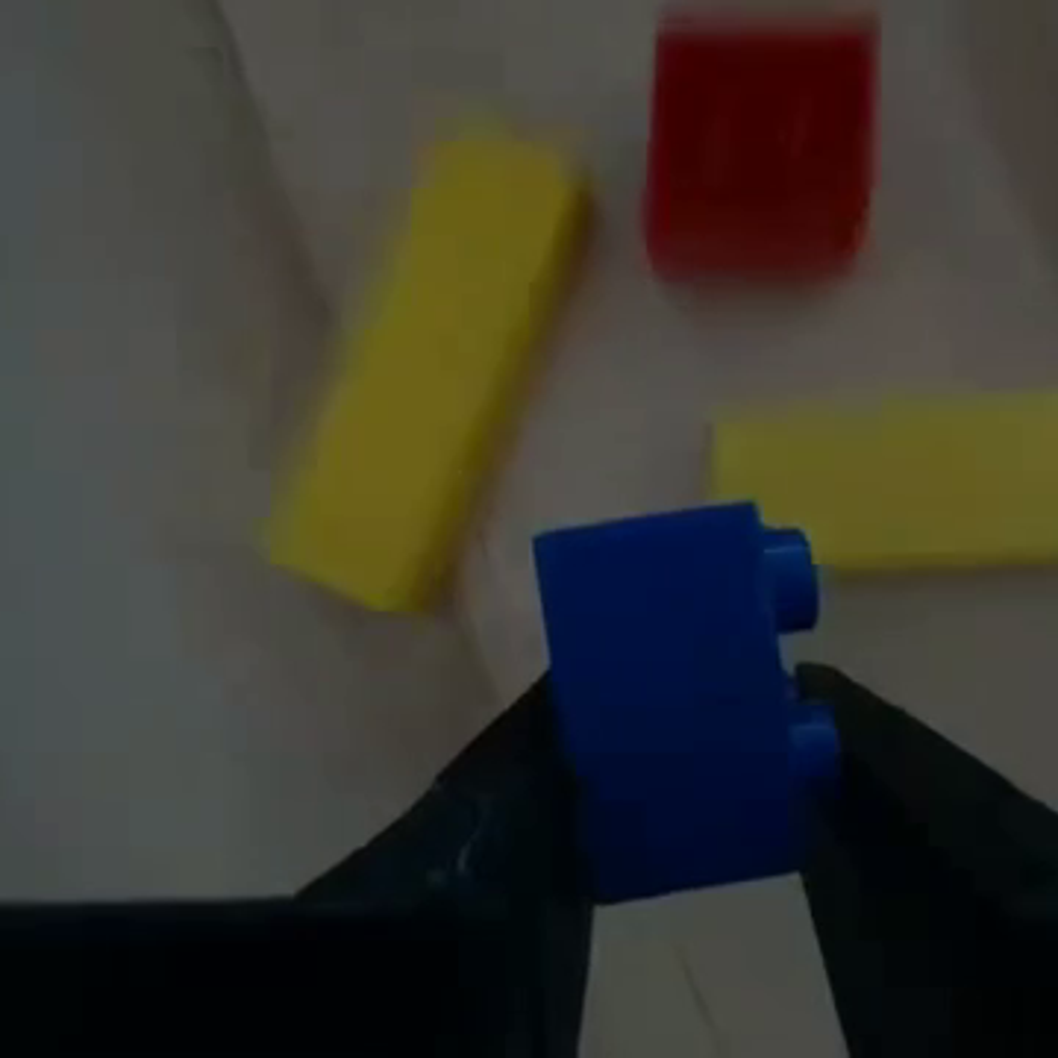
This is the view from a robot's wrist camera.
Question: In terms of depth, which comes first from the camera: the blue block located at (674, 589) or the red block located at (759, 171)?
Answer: blue block

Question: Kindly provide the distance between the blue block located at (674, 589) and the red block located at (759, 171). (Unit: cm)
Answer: 7.2

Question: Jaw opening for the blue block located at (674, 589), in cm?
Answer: 2.1

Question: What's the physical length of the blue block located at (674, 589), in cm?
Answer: 3.3

